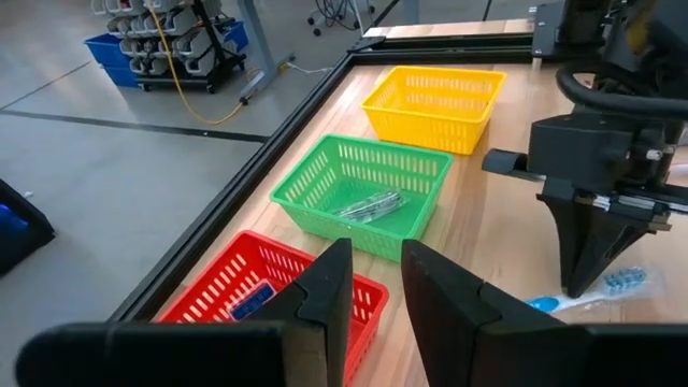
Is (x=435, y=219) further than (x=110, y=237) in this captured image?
No

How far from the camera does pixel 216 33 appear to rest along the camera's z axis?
2955mm

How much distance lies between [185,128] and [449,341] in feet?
9.14

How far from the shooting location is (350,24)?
11.192 ft

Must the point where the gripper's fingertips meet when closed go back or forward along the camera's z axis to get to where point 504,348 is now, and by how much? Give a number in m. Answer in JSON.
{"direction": "back", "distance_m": 0.061}

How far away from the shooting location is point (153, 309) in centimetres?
33.5

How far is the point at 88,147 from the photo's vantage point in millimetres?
2614

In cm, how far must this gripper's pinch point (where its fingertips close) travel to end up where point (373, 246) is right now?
21.0

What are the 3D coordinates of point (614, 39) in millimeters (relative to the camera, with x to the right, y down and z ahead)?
(180, -106, 232)

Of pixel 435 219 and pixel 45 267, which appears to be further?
pixel 45 267

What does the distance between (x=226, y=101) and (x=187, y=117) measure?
0.32 metres

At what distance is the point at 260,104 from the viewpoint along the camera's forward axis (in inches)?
101.31

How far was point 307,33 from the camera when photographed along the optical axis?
11.427 feet

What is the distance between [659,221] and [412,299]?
21.8cm

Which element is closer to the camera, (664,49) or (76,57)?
(664,49)

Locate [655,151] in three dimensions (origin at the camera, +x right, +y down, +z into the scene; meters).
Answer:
(0.177, -0.026, 0.197)

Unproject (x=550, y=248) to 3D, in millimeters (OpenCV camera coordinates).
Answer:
(179, 46, 304)

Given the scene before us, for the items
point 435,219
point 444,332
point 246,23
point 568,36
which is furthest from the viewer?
point 246,23

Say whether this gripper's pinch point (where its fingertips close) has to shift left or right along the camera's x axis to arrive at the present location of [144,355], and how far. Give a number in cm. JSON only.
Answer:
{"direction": "left", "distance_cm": 3.1}

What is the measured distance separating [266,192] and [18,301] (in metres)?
1.91

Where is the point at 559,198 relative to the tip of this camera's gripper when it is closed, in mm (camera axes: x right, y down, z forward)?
(143, -18, 139)

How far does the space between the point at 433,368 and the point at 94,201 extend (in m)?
2.52

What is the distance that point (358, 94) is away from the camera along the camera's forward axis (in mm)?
576

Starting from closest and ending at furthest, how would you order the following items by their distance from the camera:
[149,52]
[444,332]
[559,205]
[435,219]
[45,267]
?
[444,332] < [559,205] < [435,219] < [45,267] < [149,52]

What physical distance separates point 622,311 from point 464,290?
268mm

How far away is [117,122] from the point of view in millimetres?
2862

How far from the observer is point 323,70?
2.80m
